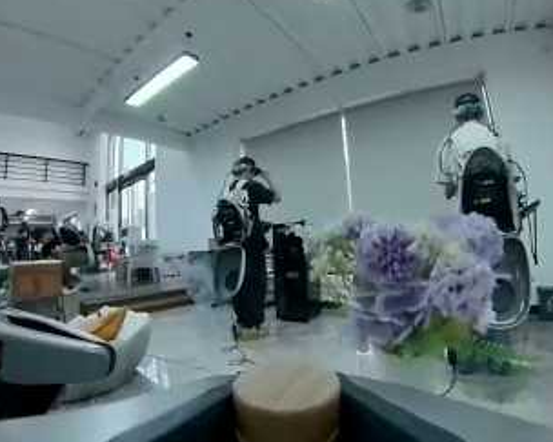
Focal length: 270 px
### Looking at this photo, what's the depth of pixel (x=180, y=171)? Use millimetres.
About 5217 mm from the camera.

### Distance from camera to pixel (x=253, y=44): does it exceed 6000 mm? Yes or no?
no

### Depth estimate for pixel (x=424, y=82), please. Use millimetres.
Depth: 2872 mm.

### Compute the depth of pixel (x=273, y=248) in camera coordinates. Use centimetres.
Maybe 315.3 cm.

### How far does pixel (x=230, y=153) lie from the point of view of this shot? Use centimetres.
452.8 cm, roughly.

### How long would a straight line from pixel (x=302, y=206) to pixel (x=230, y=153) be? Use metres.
1.590 m

